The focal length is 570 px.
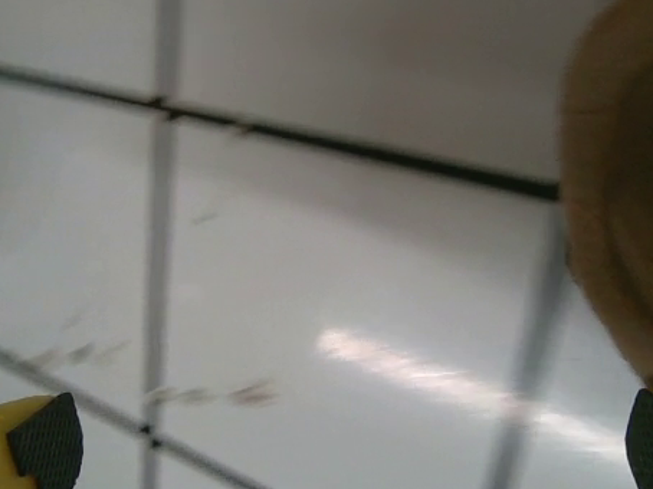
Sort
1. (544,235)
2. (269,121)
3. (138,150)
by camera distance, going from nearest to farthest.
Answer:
(544,235) < (269,121) < (138,150)

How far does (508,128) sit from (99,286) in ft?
0.41

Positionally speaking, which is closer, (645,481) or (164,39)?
(645,481)

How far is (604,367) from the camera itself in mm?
110

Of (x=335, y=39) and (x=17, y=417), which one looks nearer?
(x=17, y=417)

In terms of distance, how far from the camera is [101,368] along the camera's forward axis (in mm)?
181

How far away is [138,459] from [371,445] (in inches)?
3.33

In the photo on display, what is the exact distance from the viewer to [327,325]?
0.14 metres

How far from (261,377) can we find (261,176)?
54 millimetres

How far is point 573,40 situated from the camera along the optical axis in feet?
0.32

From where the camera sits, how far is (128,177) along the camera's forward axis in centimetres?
15.6

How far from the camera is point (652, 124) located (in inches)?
3.61

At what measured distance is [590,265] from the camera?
104 mm

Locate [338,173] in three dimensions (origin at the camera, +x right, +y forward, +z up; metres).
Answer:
(0.003, 0.126, 0.016)

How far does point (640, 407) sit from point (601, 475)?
0.04m

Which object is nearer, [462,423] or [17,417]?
[17,417]

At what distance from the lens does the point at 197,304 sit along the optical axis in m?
0.16

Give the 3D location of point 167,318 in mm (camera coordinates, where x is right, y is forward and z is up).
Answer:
(-45, 162, -21)

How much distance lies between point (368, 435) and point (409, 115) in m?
0.08

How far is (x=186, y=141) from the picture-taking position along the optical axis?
0.14m

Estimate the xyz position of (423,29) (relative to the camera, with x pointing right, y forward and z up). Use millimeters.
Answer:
(19, 110, 42)

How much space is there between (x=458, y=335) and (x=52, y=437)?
0.08 m

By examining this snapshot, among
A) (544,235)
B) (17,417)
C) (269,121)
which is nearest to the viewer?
(17,417)
